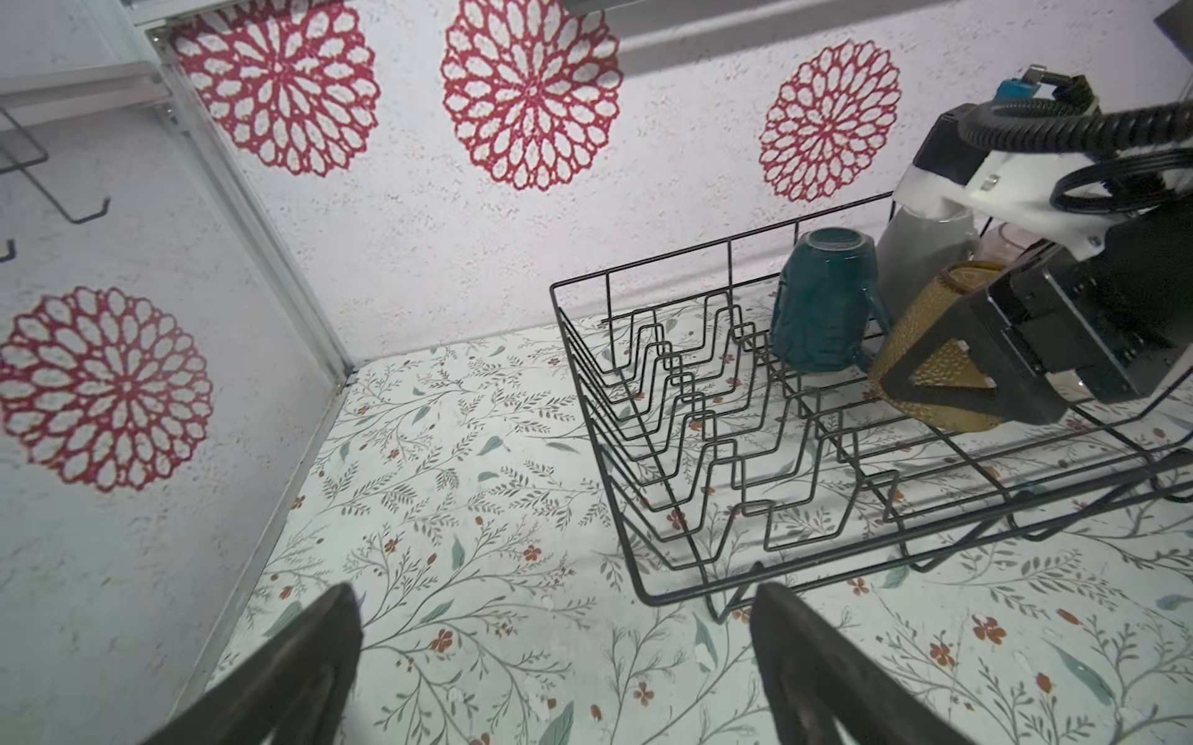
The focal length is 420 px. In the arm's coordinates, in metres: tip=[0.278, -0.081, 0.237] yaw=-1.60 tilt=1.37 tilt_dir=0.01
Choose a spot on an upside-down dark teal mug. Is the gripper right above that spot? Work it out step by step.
Upside-down dark teal mug: pixel (823, 303)
Where the gripper would land: below the image
Error right in the image ≈ 0.210 m
Error up in the image ≈ 0.283 m
Image right, in the arm's axes = (cos(yaw), sin(yaw)) = (cos(-1.60), sin(-1.60)) = (-0.029, -1.000)
Image up, in the arm's axes = (-sin(yaw), cos(yaw)) = (1.000, -0.029)
Move = error right × image right + error up × image up = 0.210 × (-0.029, -1.000) + 0.283 × (1.000, -0.029) = (0.277, -0.218) m
Goal = tip + move = (0.278, -0.081) + (0.277, -0.218) = (0.555, -0.299) m
Length of the move = √(0.277² + (-0.218)²) = 0.352 m
Lined up (within 0.02 m)? 0.352 ≥ 0.02, so no
